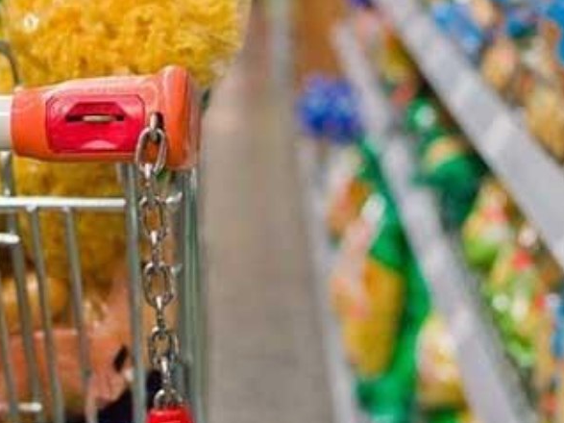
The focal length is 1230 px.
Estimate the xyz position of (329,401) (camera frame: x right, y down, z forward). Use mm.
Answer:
(98, 397, 2599)

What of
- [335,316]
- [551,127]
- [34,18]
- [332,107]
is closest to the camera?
[34,18]

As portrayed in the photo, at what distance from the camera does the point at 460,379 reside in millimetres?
1771

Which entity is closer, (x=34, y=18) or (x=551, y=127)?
(x=34, y=18)

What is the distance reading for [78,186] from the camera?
0.86m

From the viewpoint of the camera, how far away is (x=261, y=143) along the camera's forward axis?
15.2 ft

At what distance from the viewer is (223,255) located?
11.1 feet

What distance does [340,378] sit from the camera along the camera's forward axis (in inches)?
101

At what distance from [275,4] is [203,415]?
4.07 m

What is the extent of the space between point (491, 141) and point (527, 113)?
8 centimetres

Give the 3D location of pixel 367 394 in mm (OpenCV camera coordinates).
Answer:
(157, 338, 2299)

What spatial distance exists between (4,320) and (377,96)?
2.02m

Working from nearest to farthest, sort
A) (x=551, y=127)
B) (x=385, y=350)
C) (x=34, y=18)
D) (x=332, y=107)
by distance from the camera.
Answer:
(x=34, y=18)
(x=551, y=127)
(x=385, y=350)
(x=332, y=107)

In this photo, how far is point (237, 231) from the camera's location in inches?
142

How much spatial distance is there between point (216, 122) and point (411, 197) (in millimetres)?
2858

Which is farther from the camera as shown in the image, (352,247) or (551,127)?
(352,247)

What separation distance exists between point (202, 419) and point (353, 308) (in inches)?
56.9

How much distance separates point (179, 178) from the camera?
759 millimetres

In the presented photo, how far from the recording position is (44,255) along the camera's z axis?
890 millimetres

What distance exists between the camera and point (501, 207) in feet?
6.01

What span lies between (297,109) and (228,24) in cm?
322

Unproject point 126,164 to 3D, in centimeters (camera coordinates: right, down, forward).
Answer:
(-9, -3, 73)

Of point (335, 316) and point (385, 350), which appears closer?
point (385, 350)
